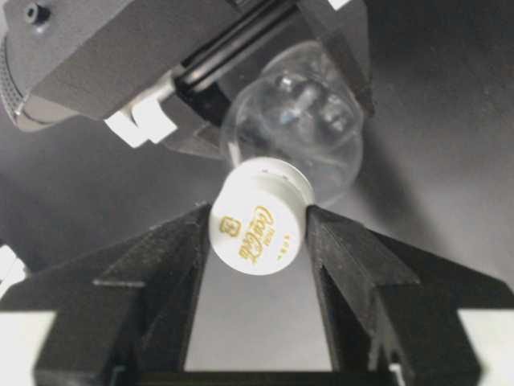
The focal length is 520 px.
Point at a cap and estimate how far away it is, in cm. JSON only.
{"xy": [258, 212], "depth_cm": 16.2}
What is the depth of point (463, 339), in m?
0.077
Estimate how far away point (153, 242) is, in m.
0.115
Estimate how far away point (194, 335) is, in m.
0.465
